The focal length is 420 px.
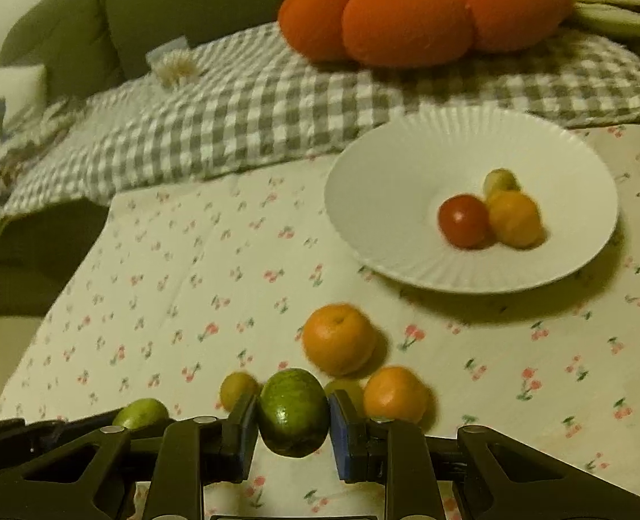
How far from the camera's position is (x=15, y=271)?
775 millimetres

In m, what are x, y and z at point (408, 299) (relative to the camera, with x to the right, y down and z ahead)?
(0.055, 0.024, 0.262)

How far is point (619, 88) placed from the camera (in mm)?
314

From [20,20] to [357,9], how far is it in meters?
1.364

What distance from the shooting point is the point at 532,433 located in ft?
0.589

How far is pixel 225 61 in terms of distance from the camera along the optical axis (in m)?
0.649

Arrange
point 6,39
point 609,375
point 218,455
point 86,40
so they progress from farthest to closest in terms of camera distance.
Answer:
point 6,39, point 86,40, point 609,375, point 218,455

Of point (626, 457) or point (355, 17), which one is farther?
point (355, 17)

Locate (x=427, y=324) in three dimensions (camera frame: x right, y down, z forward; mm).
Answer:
(64, 37, 245)

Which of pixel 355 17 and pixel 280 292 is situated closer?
pixel 280 292

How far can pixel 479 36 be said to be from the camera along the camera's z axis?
338mm

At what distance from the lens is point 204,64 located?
706mm

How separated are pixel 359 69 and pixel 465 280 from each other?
0.291 metres

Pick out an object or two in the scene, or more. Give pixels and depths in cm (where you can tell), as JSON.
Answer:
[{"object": "white plate", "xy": [385, 179], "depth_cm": 32.2}, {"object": "smaller orange", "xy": [395, 394], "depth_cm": 19.3}, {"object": "red fruit", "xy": [464, 221], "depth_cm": 26.0}, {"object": "darker green fruit", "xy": [293, 412], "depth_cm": 12.2}, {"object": "pale green fruit", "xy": [141, 412]}]

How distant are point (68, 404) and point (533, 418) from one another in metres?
0.334

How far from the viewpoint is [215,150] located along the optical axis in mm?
450

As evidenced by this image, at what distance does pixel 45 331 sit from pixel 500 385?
413 millimetres

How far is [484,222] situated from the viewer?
10.10 inches
